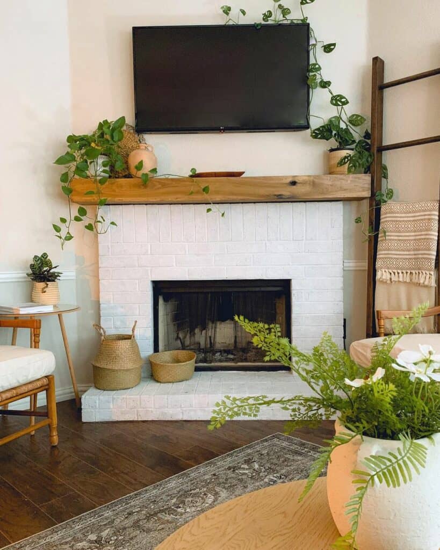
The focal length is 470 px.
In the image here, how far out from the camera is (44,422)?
224 cm

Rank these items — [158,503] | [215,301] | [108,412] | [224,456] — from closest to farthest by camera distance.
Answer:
[158,503] < [224,456] < [108,412] < [215,301]

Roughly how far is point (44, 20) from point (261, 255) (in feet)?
6.36

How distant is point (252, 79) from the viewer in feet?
9.48

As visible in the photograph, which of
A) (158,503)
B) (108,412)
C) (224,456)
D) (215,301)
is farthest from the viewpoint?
(215,301)

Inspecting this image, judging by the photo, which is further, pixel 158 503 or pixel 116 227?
pixel 116 227

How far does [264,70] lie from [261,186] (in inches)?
29.8

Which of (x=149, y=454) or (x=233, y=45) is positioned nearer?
(x=149, y=454)

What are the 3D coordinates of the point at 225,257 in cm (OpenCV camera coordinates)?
(3, -11, 296)

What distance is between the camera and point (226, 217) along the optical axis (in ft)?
9.66

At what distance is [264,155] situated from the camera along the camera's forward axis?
2.98 m

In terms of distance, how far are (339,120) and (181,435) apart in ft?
6.69

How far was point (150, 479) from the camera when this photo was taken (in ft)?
6.32

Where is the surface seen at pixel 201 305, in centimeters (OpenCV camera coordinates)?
(-12, 20, 314)

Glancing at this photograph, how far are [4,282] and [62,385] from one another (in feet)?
2.46

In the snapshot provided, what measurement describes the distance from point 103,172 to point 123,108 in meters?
0.51

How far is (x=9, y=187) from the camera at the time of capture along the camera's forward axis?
9.05 feet

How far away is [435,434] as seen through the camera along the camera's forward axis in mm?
756

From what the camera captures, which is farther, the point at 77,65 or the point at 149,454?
the point at 77,65

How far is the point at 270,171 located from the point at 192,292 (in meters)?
0.93

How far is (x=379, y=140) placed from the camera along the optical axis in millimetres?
2848

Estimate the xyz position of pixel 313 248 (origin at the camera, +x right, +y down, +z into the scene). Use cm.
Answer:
(58, -16, 295)

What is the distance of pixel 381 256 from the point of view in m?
2.85
